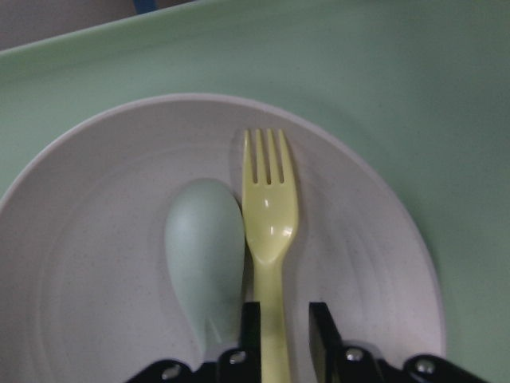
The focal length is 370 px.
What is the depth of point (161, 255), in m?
0.177
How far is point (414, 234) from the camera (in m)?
0.146
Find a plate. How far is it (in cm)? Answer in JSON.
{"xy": [104, 318], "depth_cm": 18.0}
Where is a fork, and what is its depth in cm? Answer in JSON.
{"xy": [271, 239], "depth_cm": 16.3}
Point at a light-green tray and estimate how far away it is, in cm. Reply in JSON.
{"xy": [398, 96], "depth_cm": 17.0}
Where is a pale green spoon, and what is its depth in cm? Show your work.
Position in the image: (203, 255)
Endpoints: (167, 270), (243, 270)
Size in pixels = 243 - 167 = 76 px
Real size ≈ 3.4 cm
Depth = focal length · real size / size in pixels = 370 · 3.4 / 76 = 16.6 cm
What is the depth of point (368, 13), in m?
0.169
